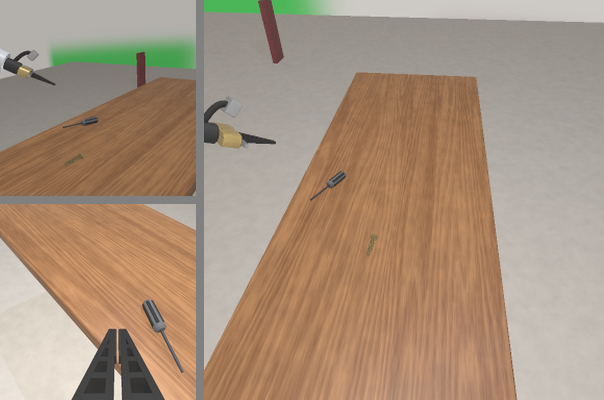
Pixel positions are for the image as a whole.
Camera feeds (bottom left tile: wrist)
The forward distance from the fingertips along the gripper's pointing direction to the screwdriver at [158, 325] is 13 cm.
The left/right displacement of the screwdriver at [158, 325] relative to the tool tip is 7 cm to the right.
